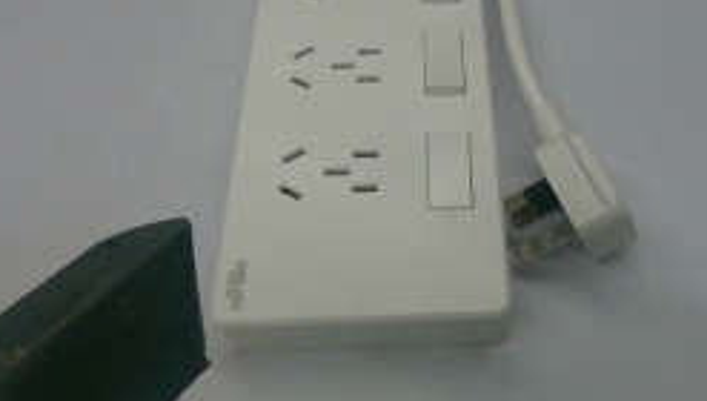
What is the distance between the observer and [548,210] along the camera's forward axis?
7.92 inches

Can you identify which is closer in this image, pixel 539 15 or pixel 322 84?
pixel 322 84

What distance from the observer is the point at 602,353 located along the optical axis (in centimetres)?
18.4

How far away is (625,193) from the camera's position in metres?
0.209

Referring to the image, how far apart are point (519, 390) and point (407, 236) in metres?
0.058

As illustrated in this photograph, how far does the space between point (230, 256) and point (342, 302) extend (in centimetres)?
3.7

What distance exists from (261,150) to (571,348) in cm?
11.7

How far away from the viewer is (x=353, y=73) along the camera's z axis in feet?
0.722

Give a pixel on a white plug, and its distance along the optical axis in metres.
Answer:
(568, 204), 0.176 metres

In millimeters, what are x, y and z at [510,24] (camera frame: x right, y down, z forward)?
(60, -66, 228)

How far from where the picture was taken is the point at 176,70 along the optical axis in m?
0.264

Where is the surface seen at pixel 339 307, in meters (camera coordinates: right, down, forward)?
(-0.003, 0.030, 0.178)

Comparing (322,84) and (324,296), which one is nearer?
(324,296)

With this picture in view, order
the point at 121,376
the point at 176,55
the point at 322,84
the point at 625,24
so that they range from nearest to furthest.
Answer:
1. the point at 121,376
2. the point at 322,84
3. the point at 625,24
4. the point at 176,55

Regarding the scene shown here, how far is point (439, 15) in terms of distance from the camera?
0.229 metres

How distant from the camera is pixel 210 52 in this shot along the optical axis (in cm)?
26.7

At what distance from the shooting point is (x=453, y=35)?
22.2cm

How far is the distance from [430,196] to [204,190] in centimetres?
8.8

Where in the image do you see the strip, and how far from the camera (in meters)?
[367, 127], 0.207 meters
